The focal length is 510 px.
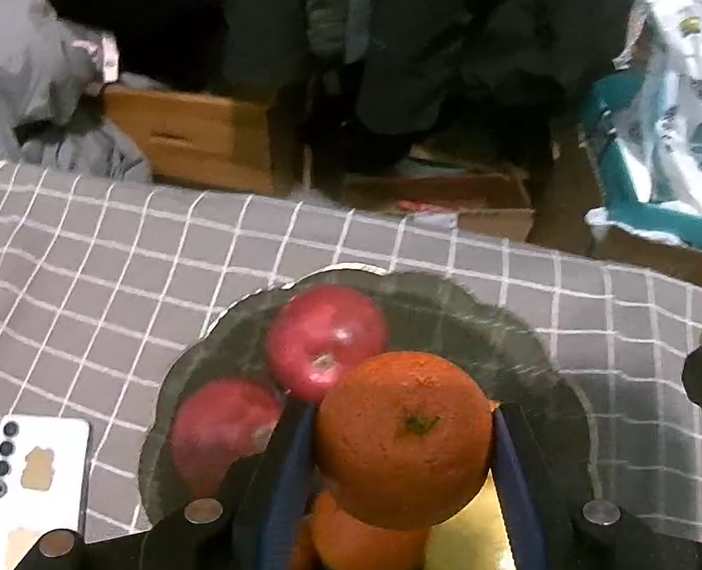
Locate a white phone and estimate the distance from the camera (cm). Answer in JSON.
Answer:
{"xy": [33, 495], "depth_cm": 25.4}

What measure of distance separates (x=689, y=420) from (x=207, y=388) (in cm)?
31.6

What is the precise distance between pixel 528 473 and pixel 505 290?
0.282m

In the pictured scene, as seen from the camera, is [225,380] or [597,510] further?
[225,380]

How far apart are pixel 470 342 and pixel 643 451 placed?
0.447 ft

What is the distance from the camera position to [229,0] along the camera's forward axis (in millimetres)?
532

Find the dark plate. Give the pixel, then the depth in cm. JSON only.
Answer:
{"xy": [555, 388], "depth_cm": 28.0}

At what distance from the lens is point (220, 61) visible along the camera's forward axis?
0.825 meters

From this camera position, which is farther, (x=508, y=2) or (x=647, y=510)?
(x=508, y=2)

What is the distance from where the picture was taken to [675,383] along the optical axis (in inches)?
11.97

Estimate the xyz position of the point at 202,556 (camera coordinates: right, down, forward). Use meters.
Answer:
(-0.024, 0.042, 0.069)

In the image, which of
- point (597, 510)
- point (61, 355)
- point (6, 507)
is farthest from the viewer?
point (61, 355)

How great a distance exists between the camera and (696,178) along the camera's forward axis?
0.505 m

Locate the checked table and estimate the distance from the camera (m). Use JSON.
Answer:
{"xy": [87, 271], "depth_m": 0.367}

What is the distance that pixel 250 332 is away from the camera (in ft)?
0.982

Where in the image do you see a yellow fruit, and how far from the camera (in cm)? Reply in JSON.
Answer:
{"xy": [472, 569], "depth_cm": 18.1}

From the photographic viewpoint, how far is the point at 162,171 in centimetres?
89.3

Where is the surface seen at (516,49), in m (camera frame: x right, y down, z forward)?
(0.200, -0.293, 0.557)

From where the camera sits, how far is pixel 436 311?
317 mm

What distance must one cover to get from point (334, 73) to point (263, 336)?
1.361 ft

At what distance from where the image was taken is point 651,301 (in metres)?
0.342
